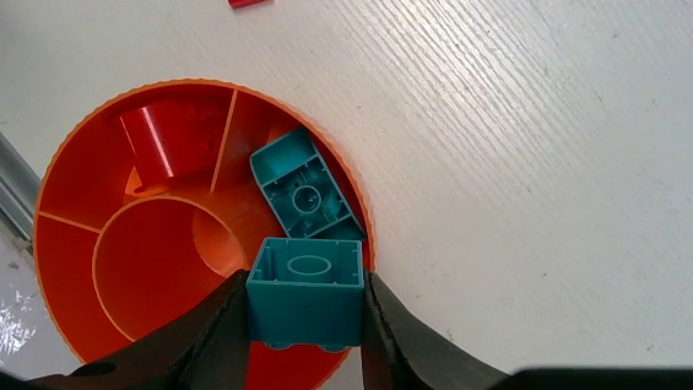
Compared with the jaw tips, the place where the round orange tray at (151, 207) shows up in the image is higher.
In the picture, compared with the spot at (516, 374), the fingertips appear higher.
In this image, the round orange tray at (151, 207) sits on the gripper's left.
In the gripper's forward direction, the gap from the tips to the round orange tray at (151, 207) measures 44 millimetres.
